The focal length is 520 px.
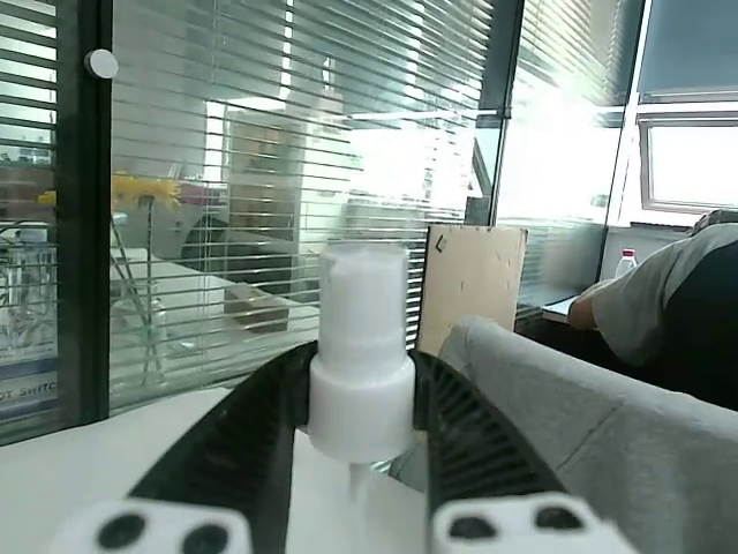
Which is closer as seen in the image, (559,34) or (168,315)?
(168,315)

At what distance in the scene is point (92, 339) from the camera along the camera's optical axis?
2.025ft

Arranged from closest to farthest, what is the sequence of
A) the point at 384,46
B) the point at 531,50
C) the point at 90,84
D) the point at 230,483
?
1. the point at 230,483
2. the point at 90,84
3. the point at 384,46
4. the point at 531,50

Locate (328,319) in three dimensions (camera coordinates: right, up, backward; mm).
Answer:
(-8, -11, -120)

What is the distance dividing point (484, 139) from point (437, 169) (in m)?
0.178

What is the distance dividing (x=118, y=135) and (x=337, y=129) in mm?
349

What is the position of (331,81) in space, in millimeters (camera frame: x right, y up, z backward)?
(-49, 291, -810)

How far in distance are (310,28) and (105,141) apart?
34.6 cm

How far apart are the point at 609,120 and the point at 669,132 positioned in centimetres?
24.6

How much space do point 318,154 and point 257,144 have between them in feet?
0.385

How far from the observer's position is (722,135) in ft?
5.324

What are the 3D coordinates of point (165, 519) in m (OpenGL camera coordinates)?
(-0.027, -0.034, -0.072)

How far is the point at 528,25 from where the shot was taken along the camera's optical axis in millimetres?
1179

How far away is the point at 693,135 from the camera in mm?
1668

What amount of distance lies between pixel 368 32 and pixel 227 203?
1.224 ft

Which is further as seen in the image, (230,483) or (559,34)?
(559,34)

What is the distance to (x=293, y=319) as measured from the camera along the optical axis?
2.814 feet

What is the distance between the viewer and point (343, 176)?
87.4 cm

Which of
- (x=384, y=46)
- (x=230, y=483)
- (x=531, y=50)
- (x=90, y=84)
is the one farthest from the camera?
(x=531, y=50)

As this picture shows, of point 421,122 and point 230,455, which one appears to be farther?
point 421,122

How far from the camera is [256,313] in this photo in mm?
802

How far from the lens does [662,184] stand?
5.732 feet

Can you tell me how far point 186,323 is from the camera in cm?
72.9
